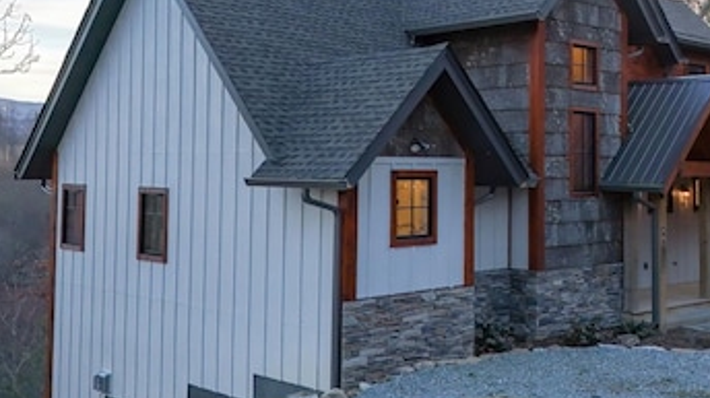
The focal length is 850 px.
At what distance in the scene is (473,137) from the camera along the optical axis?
10.1m

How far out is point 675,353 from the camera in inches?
410

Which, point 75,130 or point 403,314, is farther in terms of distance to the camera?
point 75,130

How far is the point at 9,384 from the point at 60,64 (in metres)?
15.6

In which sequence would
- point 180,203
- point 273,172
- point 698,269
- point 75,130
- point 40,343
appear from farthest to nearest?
point 40,343
point 698,269
point 75,130
point 180,203
point 273,172

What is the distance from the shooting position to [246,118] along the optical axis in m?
9.54

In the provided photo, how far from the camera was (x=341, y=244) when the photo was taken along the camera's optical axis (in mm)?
8864

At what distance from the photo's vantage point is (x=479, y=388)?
8.63m

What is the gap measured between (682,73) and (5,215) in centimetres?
2762

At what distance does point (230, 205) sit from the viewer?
1008cm

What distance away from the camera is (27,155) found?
1319 centimetres

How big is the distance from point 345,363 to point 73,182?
19.2ft

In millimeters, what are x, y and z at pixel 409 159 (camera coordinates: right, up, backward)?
(621, 443, -9599)

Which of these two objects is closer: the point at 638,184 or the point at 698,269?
the point at 638,184

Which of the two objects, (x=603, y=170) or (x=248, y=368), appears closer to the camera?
(x=248, y=368)

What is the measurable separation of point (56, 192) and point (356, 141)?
6.28m

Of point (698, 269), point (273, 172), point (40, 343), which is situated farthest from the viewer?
point (40, 343)

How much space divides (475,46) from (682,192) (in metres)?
5.66

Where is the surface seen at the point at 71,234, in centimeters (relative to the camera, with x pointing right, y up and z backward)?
(-407, -48, -1295)

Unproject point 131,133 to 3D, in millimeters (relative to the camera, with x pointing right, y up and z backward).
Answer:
(-2916, 883, -11570)

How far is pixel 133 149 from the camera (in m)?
11.6

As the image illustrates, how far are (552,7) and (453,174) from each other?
2827 millimetres

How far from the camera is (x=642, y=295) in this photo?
505 inches
